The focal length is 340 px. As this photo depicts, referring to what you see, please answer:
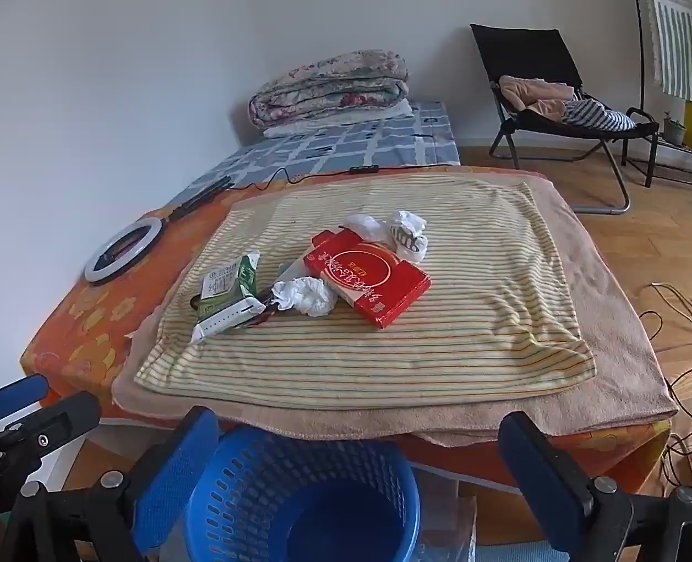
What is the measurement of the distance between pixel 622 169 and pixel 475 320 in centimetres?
185.8

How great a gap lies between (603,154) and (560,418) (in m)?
2.042

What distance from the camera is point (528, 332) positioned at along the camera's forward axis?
0.302 m

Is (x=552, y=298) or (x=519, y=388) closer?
(x=519, y=388)

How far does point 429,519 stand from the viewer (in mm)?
422

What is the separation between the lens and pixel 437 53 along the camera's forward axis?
1.517m

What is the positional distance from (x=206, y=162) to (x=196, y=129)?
0.153m

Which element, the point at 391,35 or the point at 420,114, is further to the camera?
the point at 391,35

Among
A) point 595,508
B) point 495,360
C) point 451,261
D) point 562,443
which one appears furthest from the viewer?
point 451,261

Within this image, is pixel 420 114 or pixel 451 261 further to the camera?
pixel 420 114

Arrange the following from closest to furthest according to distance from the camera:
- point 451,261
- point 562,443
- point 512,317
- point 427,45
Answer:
1. point 562,443
2. point 512,317
3. point 451,261
4. point 427,45

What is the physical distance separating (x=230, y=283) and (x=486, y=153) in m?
1.697

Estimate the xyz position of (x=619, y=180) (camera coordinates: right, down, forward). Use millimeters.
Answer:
(1140, -459, 1036)

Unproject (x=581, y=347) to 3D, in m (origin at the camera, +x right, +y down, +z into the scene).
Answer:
(0.221, 0.057, 0.257)

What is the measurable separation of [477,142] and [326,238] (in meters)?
1.759

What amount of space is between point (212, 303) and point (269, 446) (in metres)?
0.192

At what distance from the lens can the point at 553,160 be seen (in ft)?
4.914

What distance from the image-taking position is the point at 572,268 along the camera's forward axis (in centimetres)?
37.6

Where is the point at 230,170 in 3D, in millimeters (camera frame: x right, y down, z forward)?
(-424, -414, 1157)

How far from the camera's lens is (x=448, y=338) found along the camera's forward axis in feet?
1.062

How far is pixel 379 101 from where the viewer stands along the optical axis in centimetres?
132.5

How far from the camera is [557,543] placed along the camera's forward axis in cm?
5.4

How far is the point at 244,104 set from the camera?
1.548m
